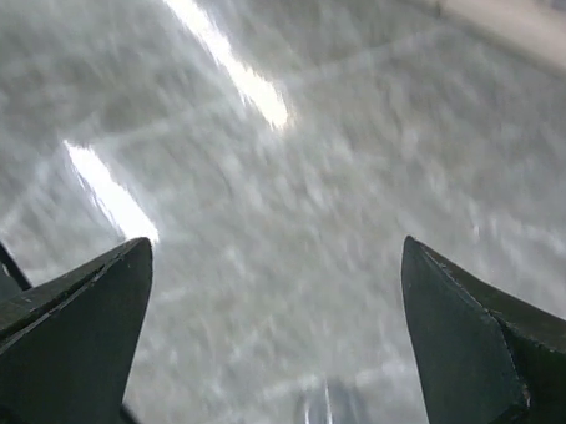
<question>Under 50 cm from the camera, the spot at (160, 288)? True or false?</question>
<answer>True.</answer>
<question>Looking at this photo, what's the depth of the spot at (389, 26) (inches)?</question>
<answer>I'd estimate 14.8 in.</answer>
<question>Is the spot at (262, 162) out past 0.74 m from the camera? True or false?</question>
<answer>False.</answer>
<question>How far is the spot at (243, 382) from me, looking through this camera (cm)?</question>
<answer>Estimated at 36.6 cm.</answer>
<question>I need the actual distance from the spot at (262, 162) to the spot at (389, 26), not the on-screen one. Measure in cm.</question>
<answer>Approximately 14.6 cm.</answer>
